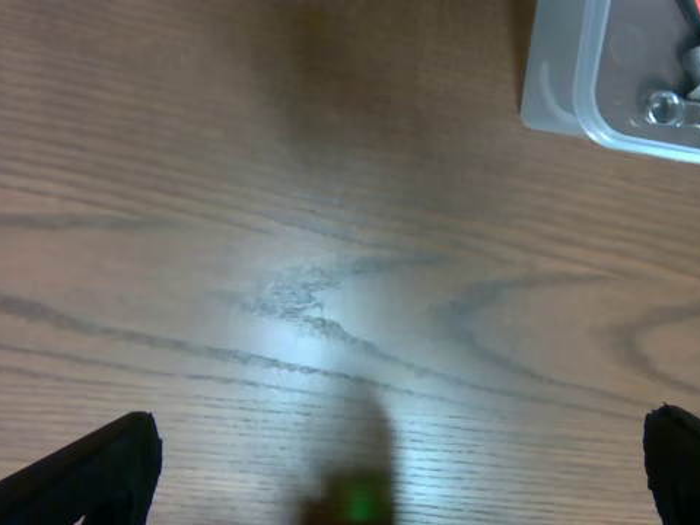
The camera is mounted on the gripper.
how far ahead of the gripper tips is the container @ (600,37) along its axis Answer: Estimated 108 mm.
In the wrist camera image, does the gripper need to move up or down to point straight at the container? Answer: Up, in its own frame.
